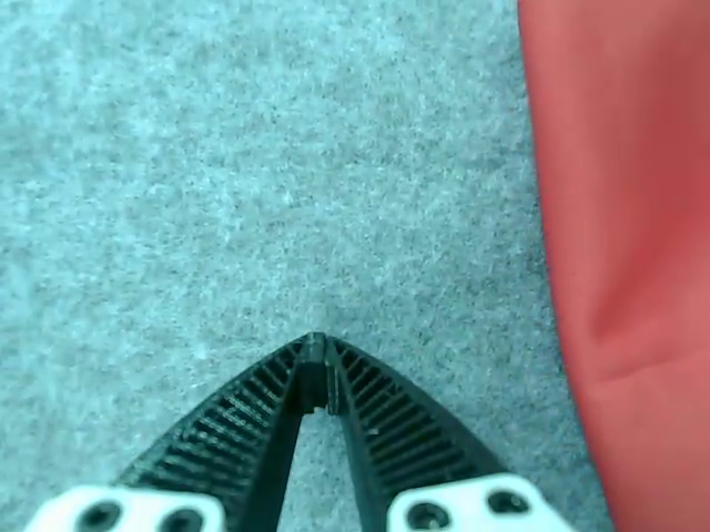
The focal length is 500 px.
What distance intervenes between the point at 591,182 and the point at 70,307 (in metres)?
0.138

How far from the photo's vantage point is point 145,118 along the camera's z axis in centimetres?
14.4

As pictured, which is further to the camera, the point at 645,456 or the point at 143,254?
the point at 143,254

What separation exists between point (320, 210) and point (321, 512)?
82 mm

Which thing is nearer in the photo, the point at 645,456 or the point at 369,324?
the point at 645,456

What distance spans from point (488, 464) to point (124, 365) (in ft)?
0.322

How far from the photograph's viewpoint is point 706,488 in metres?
0.107

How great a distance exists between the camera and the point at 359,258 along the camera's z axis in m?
0.142

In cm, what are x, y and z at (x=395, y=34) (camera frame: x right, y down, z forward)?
(1.5, -6.7, 15.0)

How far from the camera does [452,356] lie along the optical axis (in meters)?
0.141

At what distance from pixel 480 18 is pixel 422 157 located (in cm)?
4.7

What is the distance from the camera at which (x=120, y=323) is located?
0.451 feet

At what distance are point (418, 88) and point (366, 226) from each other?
44mm

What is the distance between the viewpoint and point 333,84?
14.8 centimetres

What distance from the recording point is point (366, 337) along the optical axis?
14.0 centimetres

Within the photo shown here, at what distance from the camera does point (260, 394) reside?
0.345ft

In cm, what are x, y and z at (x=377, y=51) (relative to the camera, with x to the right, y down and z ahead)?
(1.0, -6.2, 14.9)

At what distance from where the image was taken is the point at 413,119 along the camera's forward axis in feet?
0.484

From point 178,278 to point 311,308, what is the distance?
38 mm

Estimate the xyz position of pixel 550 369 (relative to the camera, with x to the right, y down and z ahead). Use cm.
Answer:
(5.8, 3.0, 14.2)

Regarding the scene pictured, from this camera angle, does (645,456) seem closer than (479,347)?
Yes
